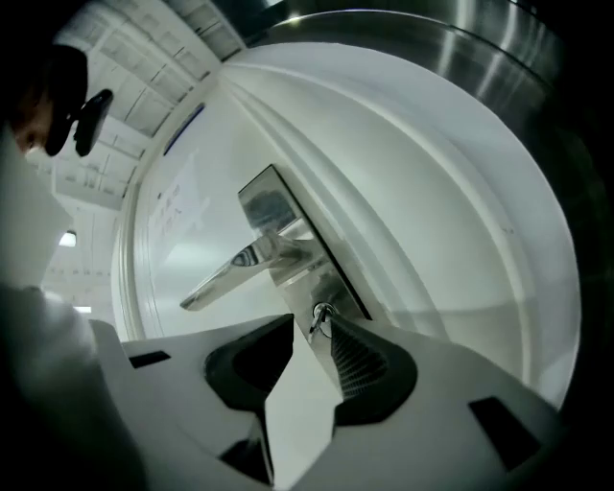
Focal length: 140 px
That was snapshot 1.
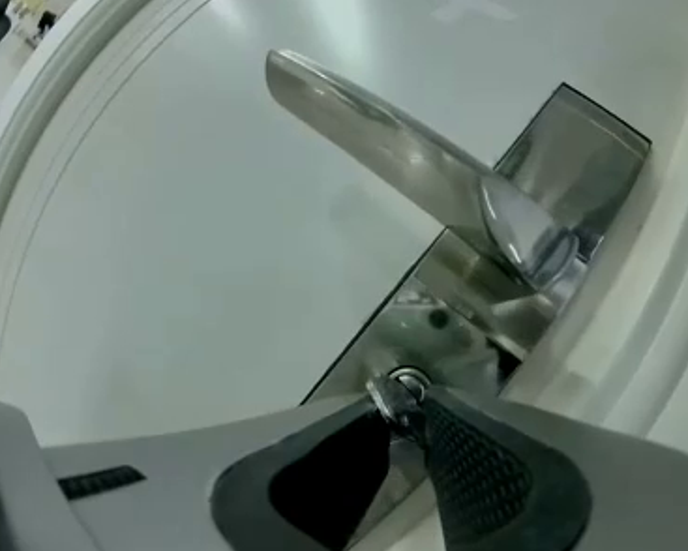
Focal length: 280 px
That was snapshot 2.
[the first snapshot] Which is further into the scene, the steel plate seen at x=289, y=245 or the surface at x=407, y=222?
The steel plate seen at x=289, y=245.
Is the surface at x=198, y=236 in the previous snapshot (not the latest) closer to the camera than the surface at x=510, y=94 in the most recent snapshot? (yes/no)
No.
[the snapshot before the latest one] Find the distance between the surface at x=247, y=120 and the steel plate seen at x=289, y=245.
302 millimeters.
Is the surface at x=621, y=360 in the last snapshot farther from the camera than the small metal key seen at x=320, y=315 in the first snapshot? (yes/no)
No.
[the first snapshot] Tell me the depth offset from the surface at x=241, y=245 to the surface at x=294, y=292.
-40 millimeters.
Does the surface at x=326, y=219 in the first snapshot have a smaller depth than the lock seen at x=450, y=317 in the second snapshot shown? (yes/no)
No.
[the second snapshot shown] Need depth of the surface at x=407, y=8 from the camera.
168 millimeters.
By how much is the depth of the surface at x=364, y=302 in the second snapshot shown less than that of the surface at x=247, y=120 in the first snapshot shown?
90 millimeters.
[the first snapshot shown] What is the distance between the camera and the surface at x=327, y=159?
126 millimeters.
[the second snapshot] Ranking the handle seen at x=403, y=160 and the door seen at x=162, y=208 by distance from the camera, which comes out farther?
The door.
